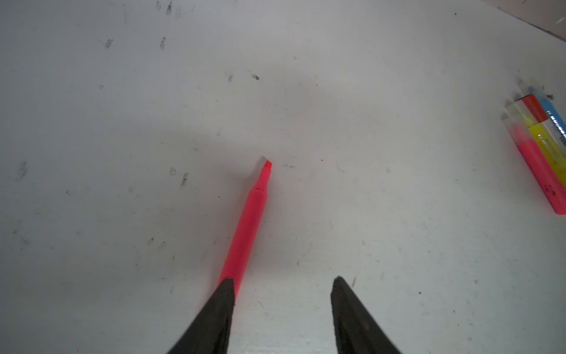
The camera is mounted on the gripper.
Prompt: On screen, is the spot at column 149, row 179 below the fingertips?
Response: no

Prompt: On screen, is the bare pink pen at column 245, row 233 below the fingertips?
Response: no

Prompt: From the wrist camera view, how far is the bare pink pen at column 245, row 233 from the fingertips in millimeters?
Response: roughly 58mm

